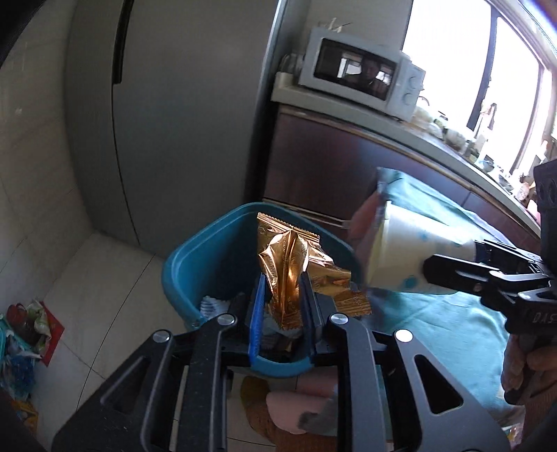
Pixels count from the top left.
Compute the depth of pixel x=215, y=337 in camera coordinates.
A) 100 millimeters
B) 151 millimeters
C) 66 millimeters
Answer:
C)
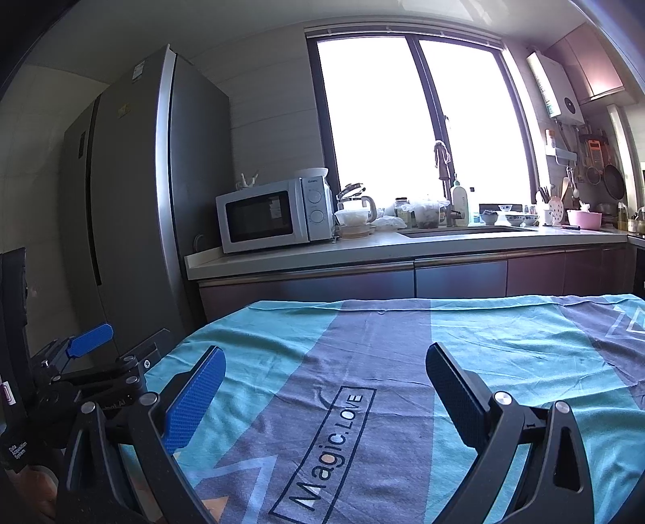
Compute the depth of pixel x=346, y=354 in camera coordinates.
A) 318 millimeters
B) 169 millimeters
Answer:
A)
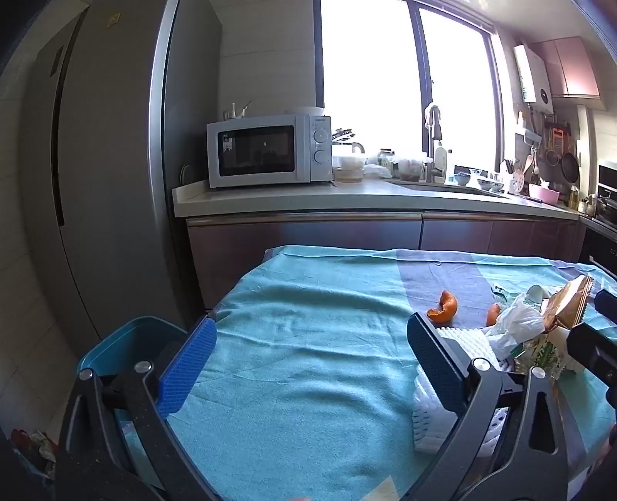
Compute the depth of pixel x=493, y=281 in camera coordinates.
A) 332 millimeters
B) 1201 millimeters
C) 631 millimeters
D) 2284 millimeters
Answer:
A)
